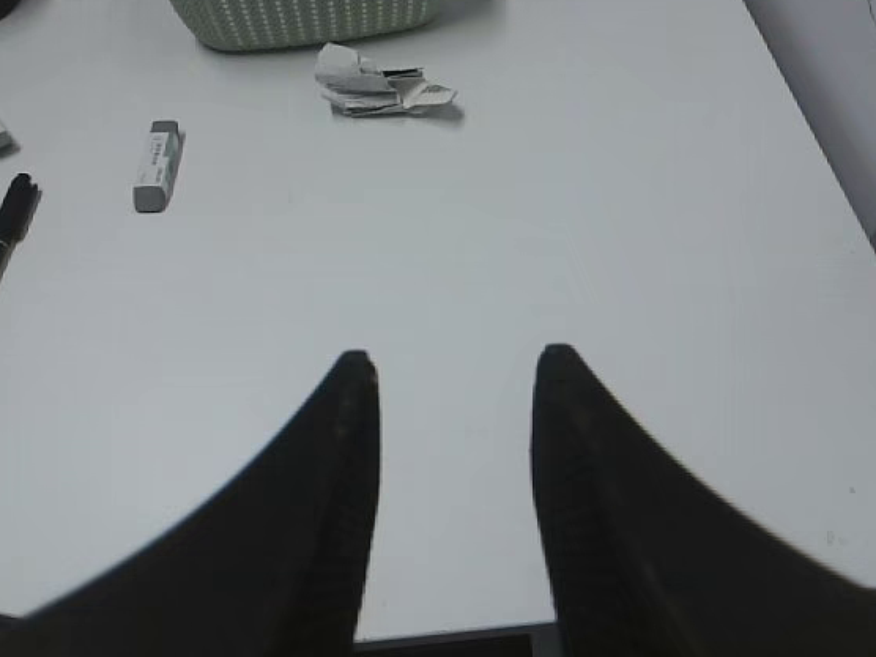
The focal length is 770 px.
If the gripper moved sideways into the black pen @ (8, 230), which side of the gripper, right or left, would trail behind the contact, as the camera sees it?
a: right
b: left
a

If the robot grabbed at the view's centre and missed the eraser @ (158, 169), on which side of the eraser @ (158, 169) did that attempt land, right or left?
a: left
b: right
b

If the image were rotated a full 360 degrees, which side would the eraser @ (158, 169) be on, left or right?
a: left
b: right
a

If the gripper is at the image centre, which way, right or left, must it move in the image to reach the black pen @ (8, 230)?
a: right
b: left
b

